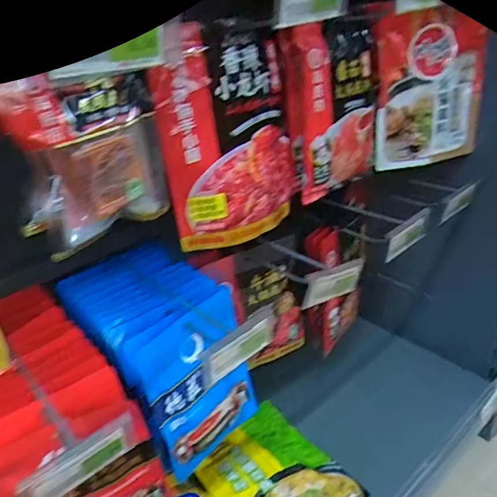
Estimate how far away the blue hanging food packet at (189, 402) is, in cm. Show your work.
Opposite edges: (164, 289), (204, 458)
Physical span ≈ 22.3 cm
Span in pixels = √((204 − 164)² + (458 − 289)²) = 174 px
Focal length ≈ 460 px
Depth = focal length × physical span ÷ span in pixels = 460 × 22.3 ÷ 174 = 59.0 cm
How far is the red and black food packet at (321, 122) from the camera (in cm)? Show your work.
Opposite edges: (321, 22), (340, 187)
Physical span ≈ 22.4 cm
Span in pixels = √((340 − 321)² + (187 − 22)²) = 166 px
Depth = focal length × physical span ÷ span in pixels = 460 × 22.4 ÷ 166 = 62.1 cm
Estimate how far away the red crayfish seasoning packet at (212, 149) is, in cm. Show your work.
Opposite edges: (196, 21), (231, 246)
Physical span ≈ 27.4 cm
Span in pixels = √((231 − 196)² + (246 − 21)²) = 228 px
Depth = focal length × physical span ÷ span in pixels = 460 × 27.4 ÷ 228 = 55.3 cm
